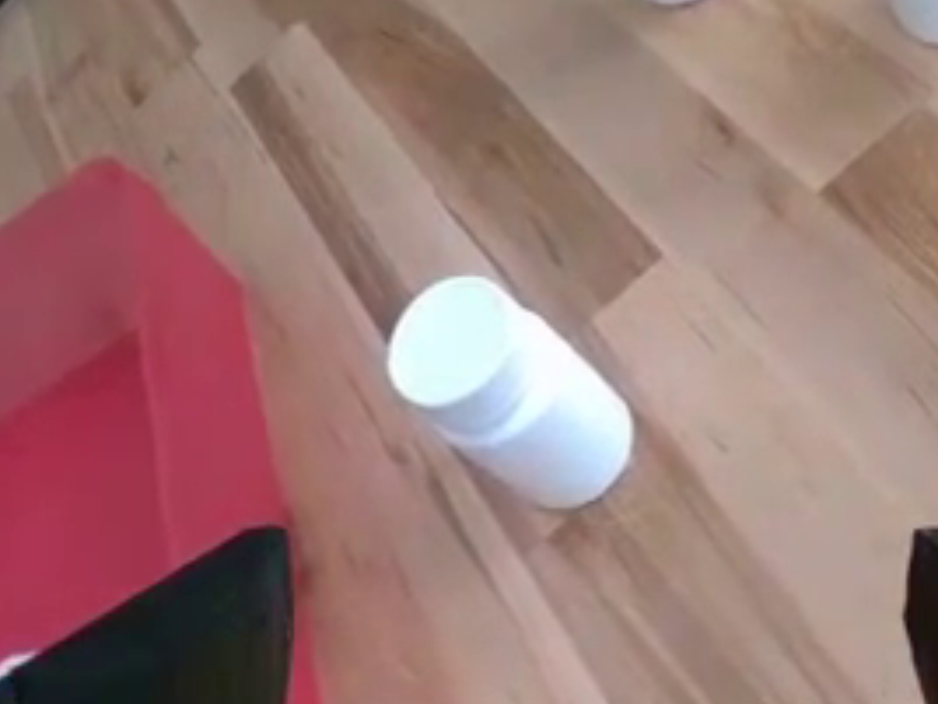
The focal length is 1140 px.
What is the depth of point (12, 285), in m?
0.423
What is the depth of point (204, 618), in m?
0.084
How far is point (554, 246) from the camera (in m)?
0.368
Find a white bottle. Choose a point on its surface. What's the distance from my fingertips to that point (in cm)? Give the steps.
Where the fingertips would meet: pixel (620, 571), depth ~ 10.9 cm
White bottle: pixel (509, 394), depth ~ 27.4 cm
Ahead = object depth - fingertip depth = 27.4 - 10.9 = 16.5 cm
Right of the fingertips ~ -1.1 cm
Down from the fingertips ~ -1.5 cm
Distance = sqrt(ahead**2 + right**2 + down**2) = sqrt(16.5**2 + (-1.1)**2 + (-1.5)**2) = 16.6 cm
